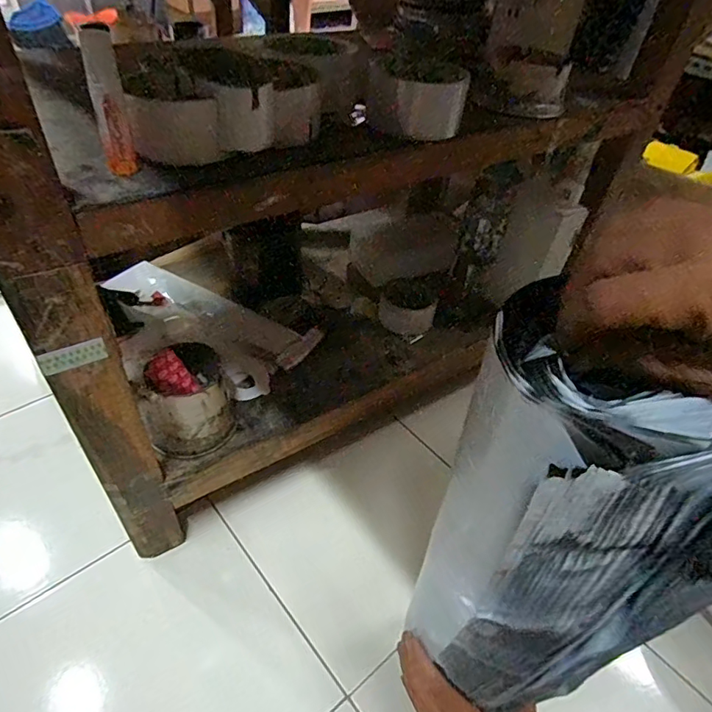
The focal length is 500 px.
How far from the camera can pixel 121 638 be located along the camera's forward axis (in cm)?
54.7

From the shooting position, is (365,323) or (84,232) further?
(365,323)

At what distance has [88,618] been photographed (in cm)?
56.1

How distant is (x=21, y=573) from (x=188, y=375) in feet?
1.248

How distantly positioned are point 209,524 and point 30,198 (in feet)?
1.516

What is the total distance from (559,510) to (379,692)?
44.6 cm

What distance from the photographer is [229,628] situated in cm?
56.5

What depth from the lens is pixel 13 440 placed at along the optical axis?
719mm

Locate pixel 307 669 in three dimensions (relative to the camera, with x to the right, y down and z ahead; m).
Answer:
(-0.053, 0.340, 0.542)

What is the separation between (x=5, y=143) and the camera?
280 mm

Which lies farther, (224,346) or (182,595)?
(224,346)

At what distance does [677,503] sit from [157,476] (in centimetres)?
46.5

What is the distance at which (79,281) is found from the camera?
349 mm

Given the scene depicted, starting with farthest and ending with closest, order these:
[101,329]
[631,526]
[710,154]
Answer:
[710,154] > [101,329] > [631,526]

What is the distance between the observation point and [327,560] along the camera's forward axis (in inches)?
25.16

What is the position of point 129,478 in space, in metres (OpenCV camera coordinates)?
(-0.224, 0.121, 0.495)

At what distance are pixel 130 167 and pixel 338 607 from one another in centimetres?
52.1

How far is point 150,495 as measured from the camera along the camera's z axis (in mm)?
523

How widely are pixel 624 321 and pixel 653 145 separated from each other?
1.329 m

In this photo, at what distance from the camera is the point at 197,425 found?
0.540 metres

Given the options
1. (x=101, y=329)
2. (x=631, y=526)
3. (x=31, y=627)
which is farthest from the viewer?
(x=31, y=627)

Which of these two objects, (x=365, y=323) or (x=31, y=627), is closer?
(x=31, y=627)

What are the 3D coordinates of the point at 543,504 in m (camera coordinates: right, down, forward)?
(0.083, 0.066, 0.220)
